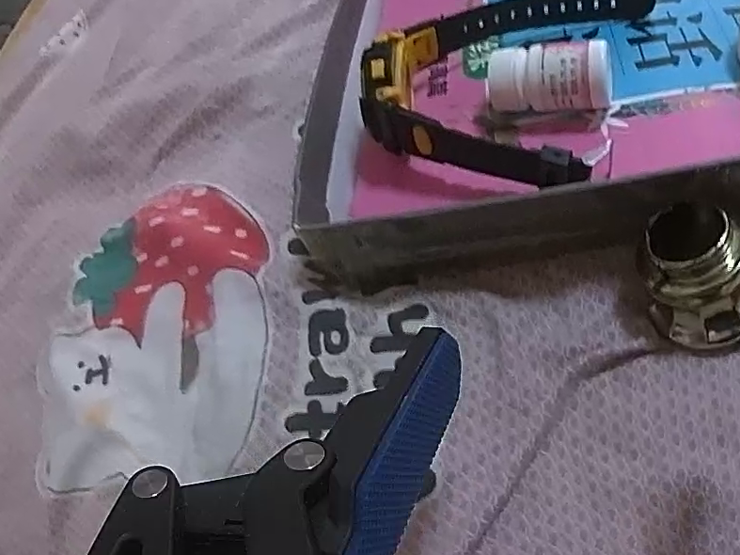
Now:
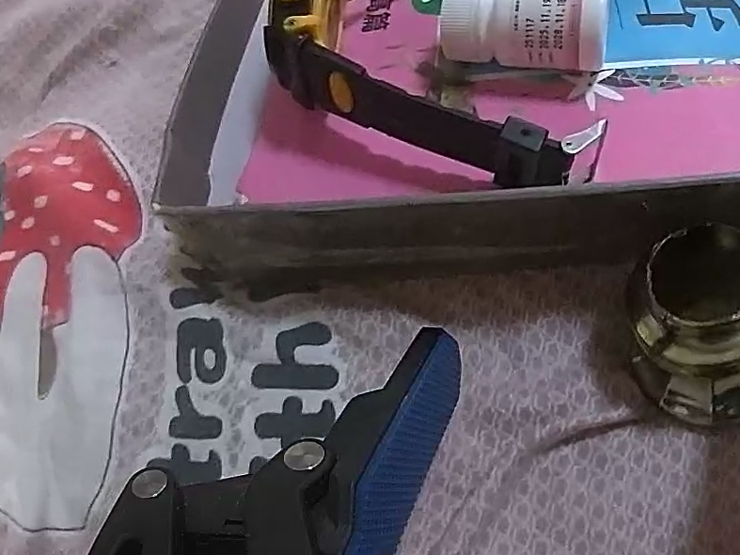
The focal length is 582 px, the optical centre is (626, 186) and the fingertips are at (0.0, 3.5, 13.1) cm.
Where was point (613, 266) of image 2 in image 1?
[630, 244]
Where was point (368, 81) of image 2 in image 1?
[442, 130]
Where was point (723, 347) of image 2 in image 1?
[702, 280]
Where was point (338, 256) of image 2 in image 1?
[429, 252]
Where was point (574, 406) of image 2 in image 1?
[607, 342]
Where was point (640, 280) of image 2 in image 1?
[643, 245]
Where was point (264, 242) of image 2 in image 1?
[376, 246]
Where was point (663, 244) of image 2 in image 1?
[656, 218]
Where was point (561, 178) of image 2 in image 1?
[584, 182]
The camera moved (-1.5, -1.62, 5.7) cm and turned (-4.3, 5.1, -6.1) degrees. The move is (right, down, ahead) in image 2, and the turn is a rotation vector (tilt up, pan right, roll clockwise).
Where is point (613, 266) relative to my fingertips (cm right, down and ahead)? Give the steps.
Match in image 1: (630, 244)
Lens distortion: small
Corrected for the turn = (630, 244) rotated by (4.3, -5.1, 6.1) degrees = (574, 198)
Disparity in y = 198 - 266 = -68 px
Pixels from centre = 198 - 186 = 12 px
Depth = (focal length * move down - pixels from centre * move ahead) / disparity = (582 * (-1.62) - 12 * 5.7) / (-68) = (-942.84 - 68.4) / (-68) = -1011.24 / (-68) = 14.9 cm
Right of the camera = (x - centre x) * depth / focal length = (613 - 626) * 14.9 / 582 = -0.3 cm
Down from the camera = (y - centre y) * depth / focal length = (266 - 186) * 14.9 / 582 = 2.0 cm
From the fingertips = (right, down, depth) - fingertips = (-0.3, 2.0, 14.9) - (0.0, 3.5, 13.1) = (-0.3, -1.5, 1.8) cm
Would closing now pinch that exact spot? no
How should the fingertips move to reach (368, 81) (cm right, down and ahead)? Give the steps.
Match in image 1: (442, 130)
Lens distortion: too large to triangulate
Depth by eye: about 13.1 cm
Right of the camera: about -6.3 cm
Down from the camera: about -2.6 cm
From the fingertips = (right, down, depth) - fingertips = (-6.3, -2.6, 13.1) - (0.0, 3.5, 13.1) = (-6.3, -6.1, 0.0) cm
Would closing now pinch that exact spot? no
